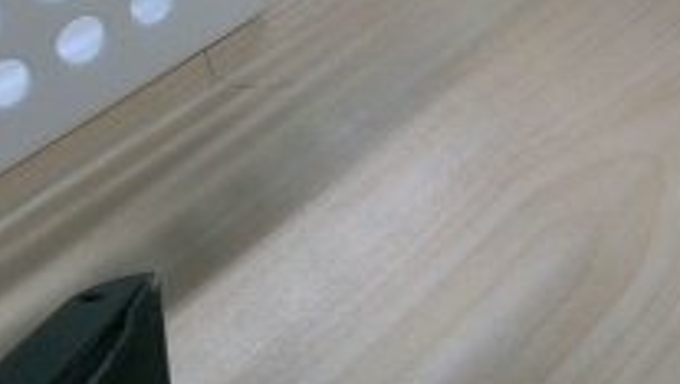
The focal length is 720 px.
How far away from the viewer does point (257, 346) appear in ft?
0.40

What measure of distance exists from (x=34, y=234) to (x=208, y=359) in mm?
41

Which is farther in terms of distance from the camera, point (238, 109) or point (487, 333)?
point (238, 109)

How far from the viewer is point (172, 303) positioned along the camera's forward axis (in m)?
0.13

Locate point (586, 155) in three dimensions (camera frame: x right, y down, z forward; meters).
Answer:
(0.051, -0.007, 0.147)

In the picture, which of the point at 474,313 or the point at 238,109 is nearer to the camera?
the point at 474,313

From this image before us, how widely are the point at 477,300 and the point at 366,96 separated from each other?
0.05m

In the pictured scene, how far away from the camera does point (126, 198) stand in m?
0.14

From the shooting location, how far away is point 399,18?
0.542 feet

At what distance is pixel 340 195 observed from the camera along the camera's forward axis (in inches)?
5.50

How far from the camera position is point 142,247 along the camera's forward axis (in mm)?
132

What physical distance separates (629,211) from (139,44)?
0.10 metres

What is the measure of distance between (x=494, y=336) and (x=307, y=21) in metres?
0.08

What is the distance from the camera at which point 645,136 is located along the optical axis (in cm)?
15.1

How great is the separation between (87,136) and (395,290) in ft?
0.22

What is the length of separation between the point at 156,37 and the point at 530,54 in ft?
0.26

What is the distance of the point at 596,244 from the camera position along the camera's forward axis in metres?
0.14

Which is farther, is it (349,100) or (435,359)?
(349,100)

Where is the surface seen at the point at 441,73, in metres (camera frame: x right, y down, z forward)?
(0.022, -0.025, 0.157)

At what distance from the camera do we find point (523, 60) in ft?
0.53

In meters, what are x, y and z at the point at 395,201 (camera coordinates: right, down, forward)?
(0.011, 0.002, 0.140)
